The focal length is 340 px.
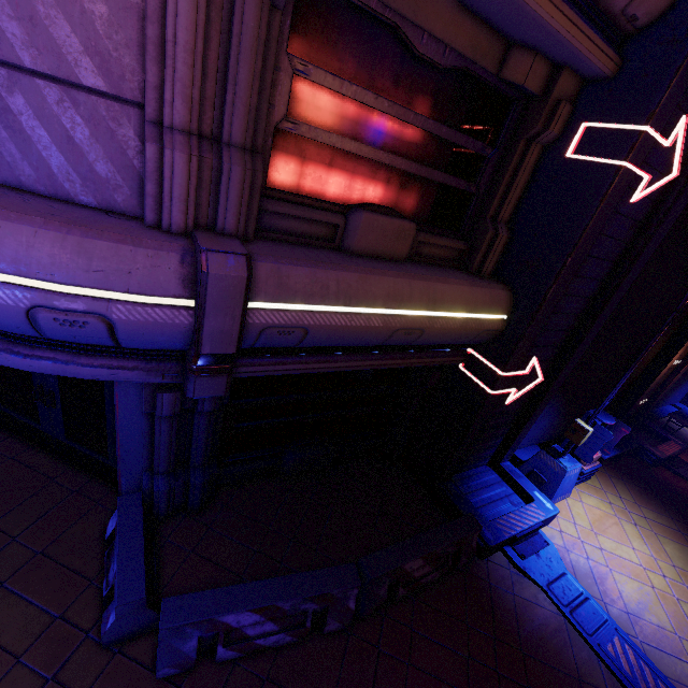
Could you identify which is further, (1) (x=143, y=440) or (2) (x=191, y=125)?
(1) (x=143, y=440)

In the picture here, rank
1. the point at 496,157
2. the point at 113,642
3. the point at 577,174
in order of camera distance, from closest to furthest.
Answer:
the point at 113,642
the point at 577,174
the point at 496,157

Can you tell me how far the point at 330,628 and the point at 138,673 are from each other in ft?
7.76

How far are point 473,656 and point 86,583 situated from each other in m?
5.62

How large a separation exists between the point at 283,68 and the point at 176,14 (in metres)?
1.08

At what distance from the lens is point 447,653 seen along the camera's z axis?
5082mm

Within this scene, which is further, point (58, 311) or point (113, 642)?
point (113, 642)

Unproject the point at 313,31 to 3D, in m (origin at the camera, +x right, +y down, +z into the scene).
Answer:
(-0.32, -3.29, 3.62)

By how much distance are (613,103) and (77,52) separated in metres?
6.19

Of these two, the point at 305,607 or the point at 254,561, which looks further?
the point at 254,561

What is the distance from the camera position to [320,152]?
169 inches

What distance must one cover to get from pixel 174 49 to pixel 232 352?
2.68m

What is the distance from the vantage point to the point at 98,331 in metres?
3.16

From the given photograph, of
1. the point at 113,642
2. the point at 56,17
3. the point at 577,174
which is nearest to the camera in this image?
the point at 56,17

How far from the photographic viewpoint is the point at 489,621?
18.5ft

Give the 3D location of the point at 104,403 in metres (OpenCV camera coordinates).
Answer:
(-3.58, 0.89, 5.15)

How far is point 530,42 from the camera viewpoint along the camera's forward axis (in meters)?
4.37

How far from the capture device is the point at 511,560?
21.8ft

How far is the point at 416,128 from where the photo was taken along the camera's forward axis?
4699 millimetres

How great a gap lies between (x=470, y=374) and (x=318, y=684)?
5.17 m

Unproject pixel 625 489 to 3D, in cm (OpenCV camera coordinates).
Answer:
(795, 412, 973)

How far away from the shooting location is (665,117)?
4.42m

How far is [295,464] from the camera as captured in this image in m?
6.84
